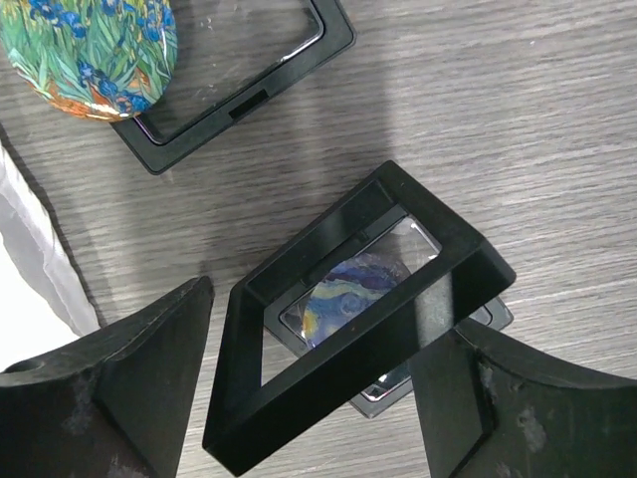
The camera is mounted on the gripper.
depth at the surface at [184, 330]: 5 inches
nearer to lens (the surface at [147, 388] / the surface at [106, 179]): the surface at [147, 388]
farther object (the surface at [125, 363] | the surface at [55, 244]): the surface at [55, 244]
